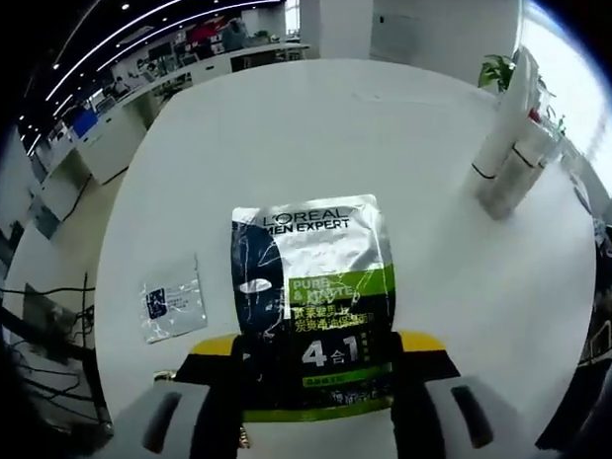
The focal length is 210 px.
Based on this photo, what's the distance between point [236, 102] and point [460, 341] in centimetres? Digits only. 50.1
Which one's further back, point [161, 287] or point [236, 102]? point [236, 102]
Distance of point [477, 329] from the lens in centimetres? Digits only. 10.6
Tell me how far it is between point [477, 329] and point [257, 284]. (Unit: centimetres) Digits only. 17.1
